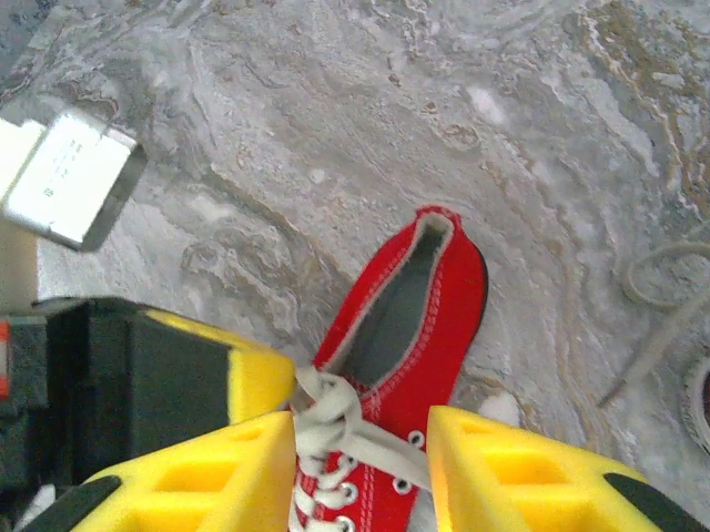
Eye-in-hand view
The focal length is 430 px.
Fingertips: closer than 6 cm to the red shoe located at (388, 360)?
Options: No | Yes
No

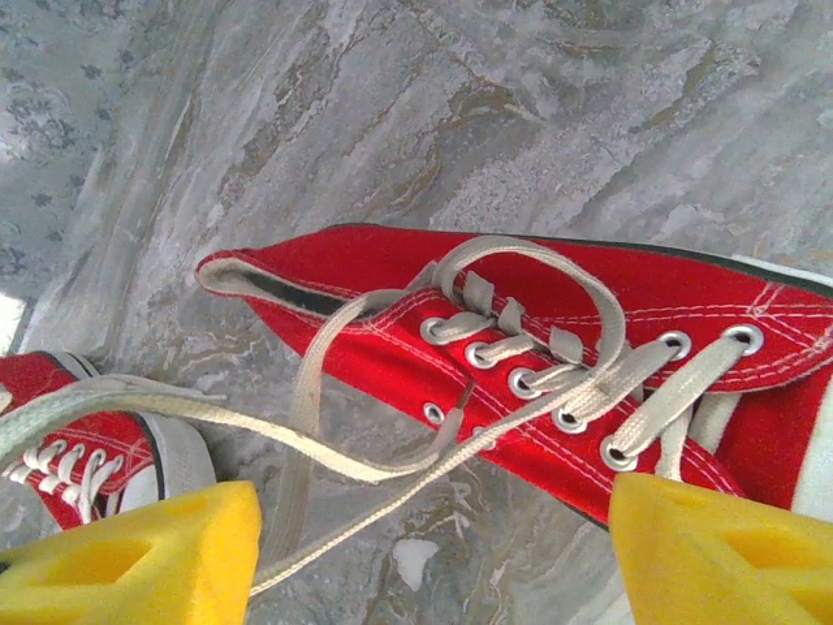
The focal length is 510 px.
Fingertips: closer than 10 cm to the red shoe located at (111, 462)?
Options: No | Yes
No

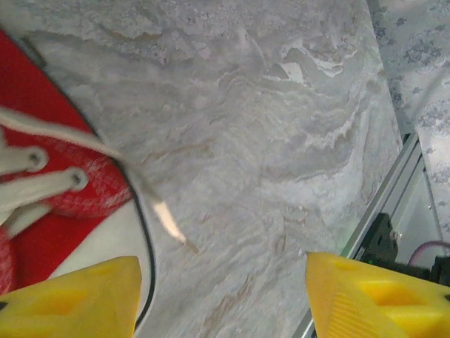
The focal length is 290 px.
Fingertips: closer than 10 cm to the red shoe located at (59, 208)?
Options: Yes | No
Yes

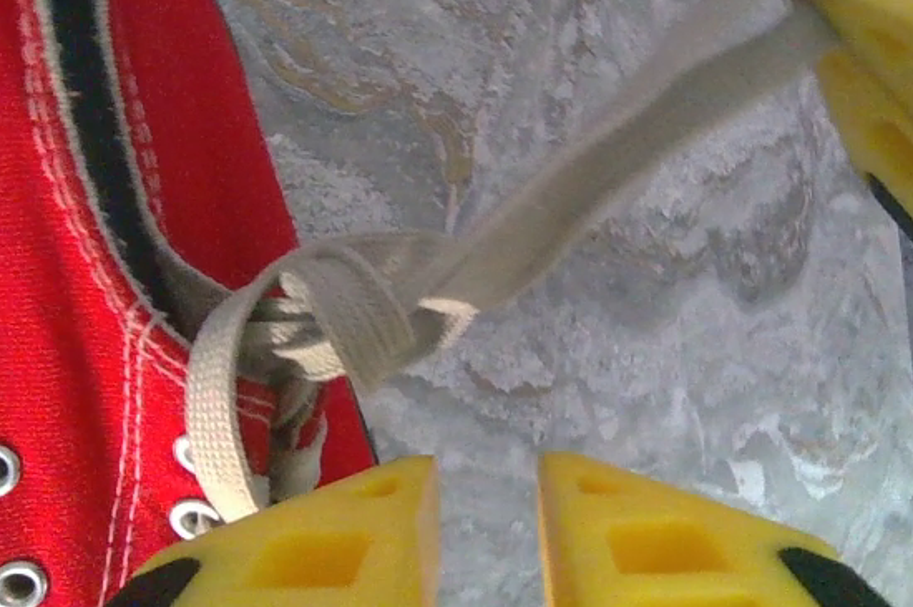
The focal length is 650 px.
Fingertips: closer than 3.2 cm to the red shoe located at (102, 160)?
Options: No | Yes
No

